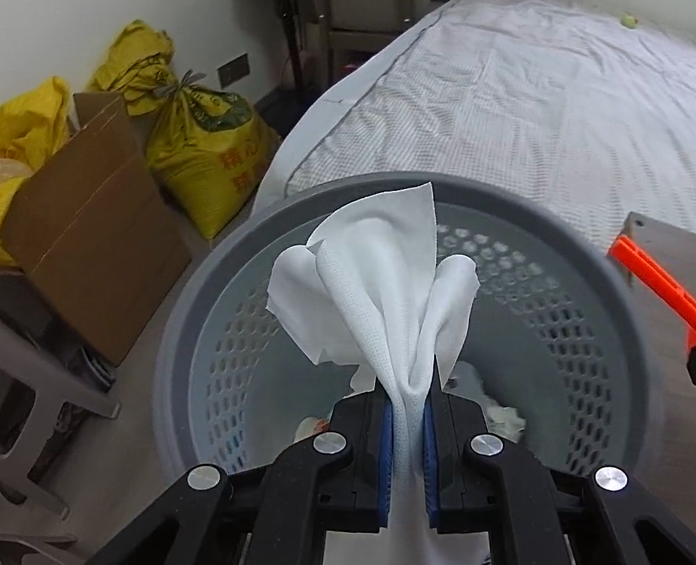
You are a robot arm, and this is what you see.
* **estimated depth of the spot at (x=151, y=265) (centimetres):** 98.7
* **bed (x, y):** (x=571, y=121)
* **range the spot at (x=100, y=288) to the open grey perforated trash basket at (x=604, y=298) (centimetres):** 97.8
* **the cardboard box depth value (centimetres):** 75.0
* **the spot at (x=387, y=52) depth from viewpoint (centimetres):** 71.9
